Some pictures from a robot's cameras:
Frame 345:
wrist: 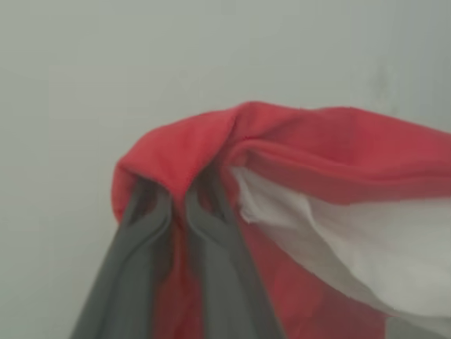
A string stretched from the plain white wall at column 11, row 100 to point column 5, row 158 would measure 9 cm.
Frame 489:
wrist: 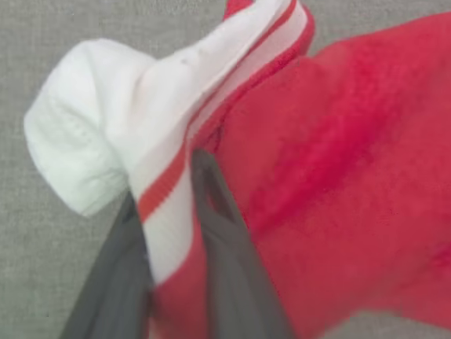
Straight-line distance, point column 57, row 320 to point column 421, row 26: 17 cm.
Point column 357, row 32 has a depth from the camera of 19 cm.
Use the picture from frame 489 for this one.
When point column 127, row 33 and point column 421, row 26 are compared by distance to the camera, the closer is point column 421, row 26.
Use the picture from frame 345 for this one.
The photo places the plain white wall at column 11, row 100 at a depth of 45 cm.
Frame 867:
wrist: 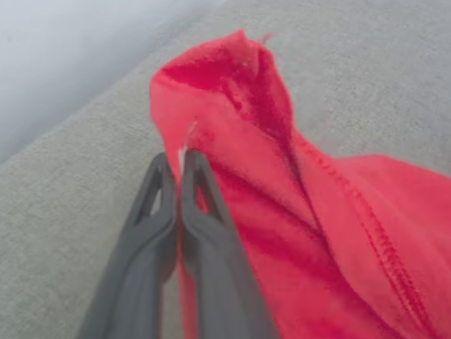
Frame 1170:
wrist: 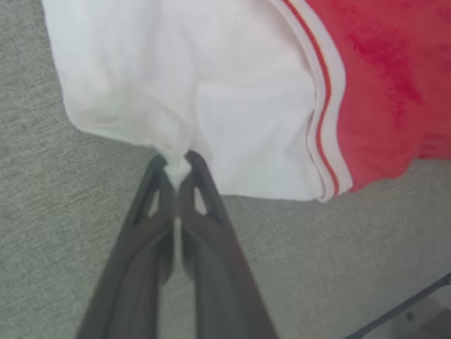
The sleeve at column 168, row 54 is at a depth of 14 cm.
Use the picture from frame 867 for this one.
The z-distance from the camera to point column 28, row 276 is 19 cm.
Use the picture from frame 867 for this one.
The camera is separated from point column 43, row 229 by 21 cm.
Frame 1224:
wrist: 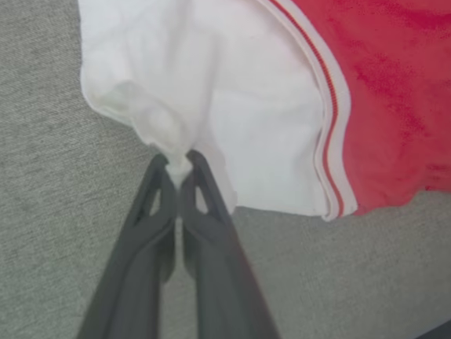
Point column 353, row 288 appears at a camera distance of 19 cm.
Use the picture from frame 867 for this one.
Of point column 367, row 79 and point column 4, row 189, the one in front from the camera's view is point column 4, row 189.
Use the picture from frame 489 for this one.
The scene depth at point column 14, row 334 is 13 cm.
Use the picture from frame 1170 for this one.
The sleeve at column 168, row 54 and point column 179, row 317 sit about 11 cm from each other.
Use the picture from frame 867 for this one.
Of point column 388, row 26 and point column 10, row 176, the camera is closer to point column 10, row 176.
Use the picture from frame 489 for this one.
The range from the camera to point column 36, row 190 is 15 cm.
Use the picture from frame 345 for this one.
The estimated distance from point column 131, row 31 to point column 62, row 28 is 9 cm.
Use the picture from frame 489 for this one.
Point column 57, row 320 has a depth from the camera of 14 cm.
